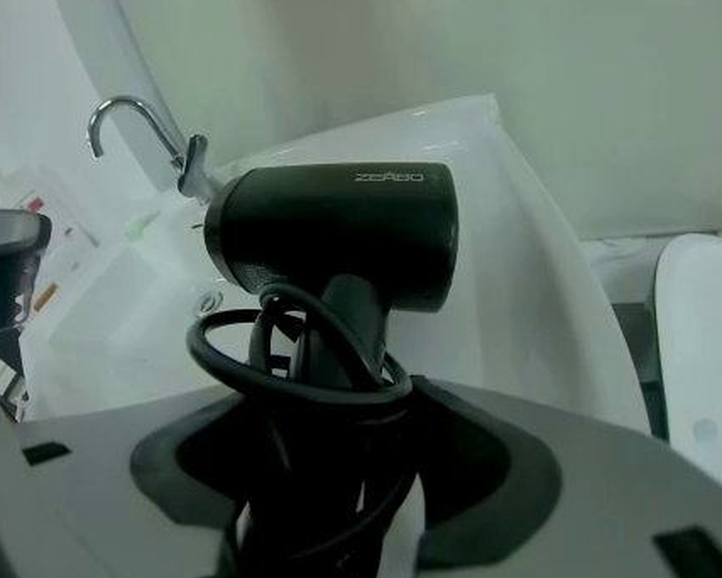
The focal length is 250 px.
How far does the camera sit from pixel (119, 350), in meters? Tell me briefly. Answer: 0.425 meters, roughly.
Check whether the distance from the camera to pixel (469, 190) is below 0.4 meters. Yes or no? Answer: Yes
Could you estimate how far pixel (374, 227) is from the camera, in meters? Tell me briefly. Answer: 0.102 meters from the camera.
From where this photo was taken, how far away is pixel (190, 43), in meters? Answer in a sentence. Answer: Its depth is about 0.331 meters.
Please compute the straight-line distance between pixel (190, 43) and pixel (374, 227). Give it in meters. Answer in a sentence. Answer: My estimate is 0.669 meters.
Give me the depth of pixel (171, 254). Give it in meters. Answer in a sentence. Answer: It's roughly 0.490 meters from the lens.
